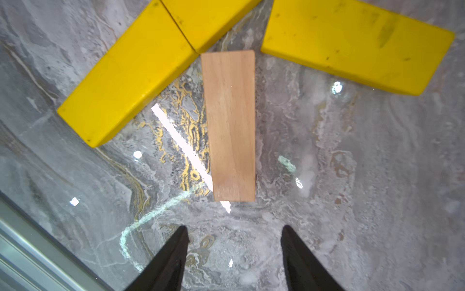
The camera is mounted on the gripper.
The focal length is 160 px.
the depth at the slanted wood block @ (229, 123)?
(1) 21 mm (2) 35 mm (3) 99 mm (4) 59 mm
3
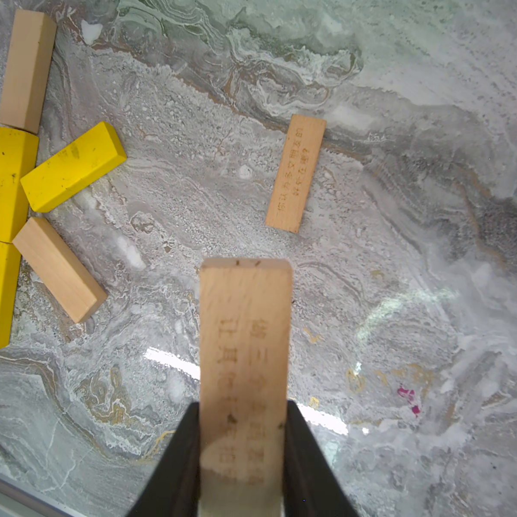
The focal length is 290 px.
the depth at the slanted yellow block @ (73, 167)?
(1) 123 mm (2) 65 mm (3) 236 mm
3
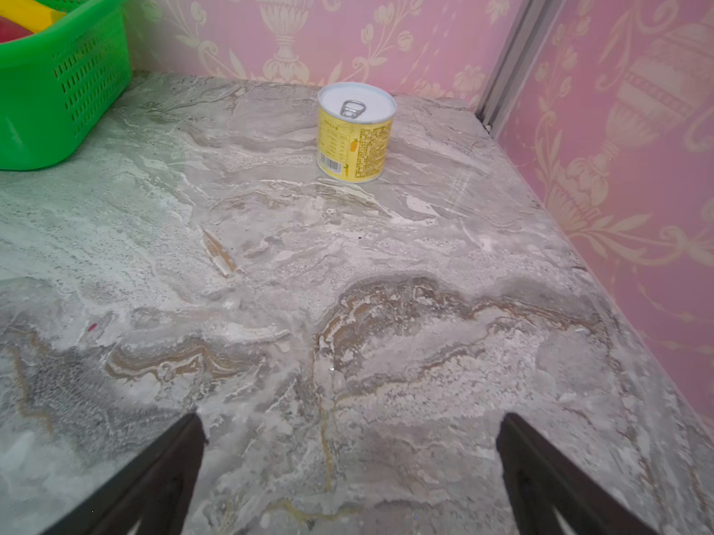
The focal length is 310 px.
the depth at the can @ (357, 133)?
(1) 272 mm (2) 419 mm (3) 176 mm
1
